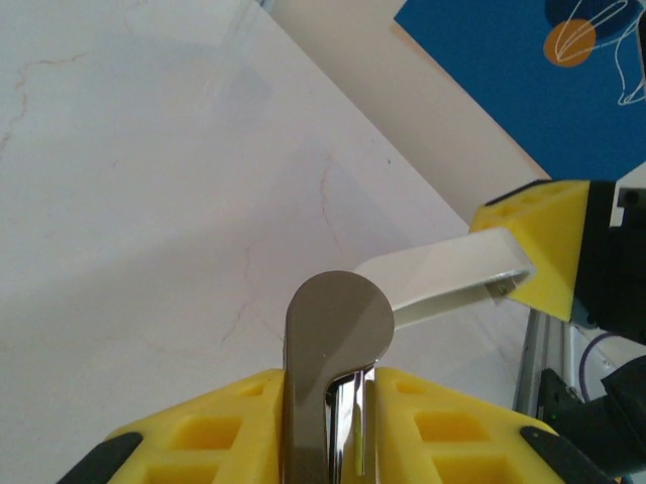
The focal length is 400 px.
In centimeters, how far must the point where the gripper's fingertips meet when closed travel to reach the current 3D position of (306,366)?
1.0

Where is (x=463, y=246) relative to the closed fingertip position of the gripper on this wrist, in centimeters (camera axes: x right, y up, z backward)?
(4.6, 3.3, -4.0)

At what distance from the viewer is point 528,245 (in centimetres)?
15.0

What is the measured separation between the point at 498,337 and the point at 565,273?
327mm

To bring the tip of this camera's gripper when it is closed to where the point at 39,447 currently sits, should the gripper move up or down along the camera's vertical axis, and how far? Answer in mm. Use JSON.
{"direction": "down", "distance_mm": 50}

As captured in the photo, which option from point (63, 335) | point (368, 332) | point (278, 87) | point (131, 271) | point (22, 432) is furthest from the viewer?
point (278, 87)

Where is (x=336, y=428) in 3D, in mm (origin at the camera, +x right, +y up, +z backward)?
(3, -40, -84)

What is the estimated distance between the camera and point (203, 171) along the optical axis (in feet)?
1.083

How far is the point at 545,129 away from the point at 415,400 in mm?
629

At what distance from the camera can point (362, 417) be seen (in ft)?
0.279

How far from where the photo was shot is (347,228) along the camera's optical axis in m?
0.409

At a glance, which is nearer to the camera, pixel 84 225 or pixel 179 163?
pixel 84 225

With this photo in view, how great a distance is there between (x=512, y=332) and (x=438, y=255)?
42.0 centimetres

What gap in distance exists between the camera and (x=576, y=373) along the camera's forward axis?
1.722 ft

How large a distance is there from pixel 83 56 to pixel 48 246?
0.203m

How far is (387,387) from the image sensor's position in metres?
0.079

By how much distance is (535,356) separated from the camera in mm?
482

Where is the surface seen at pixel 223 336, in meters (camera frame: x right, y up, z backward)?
(-0.062, -0.059, -0.246)

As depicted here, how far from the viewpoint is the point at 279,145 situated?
0.431 m

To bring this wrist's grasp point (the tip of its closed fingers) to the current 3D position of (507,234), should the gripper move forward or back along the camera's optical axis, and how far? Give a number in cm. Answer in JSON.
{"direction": "forward", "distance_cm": 5.1}

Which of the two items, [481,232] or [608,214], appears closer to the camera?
[481,232]

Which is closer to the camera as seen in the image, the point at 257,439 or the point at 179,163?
the point at 257,439

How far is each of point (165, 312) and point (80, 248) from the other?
0.196 ft

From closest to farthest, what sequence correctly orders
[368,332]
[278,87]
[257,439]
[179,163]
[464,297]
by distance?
[257,439]
[368,332]
[464,297]
[179,163]
[278,87]

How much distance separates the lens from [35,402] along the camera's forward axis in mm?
170

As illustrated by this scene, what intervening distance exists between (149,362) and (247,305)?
77mm

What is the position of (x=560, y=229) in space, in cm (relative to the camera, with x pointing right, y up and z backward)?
(9.3, 0.5, -15.5)
